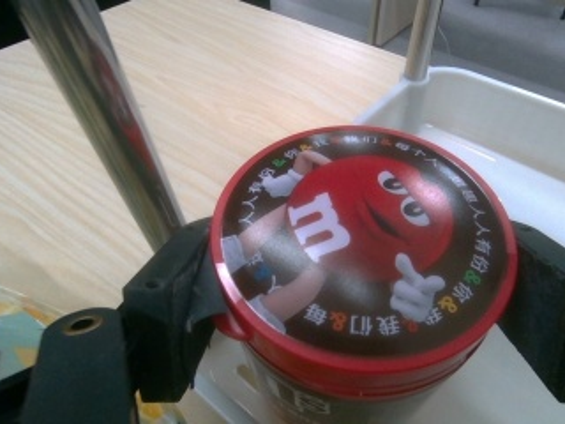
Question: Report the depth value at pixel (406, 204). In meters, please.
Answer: 0.08 meters

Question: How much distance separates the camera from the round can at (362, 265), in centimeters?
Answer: 7 centimeters

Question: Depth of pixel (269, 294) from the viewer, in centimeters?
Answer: 7 centimeters

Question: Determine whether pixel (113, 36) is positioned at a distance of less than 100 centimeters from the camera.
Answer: yes

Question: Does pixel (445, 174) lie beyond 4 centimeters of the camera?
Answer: yes

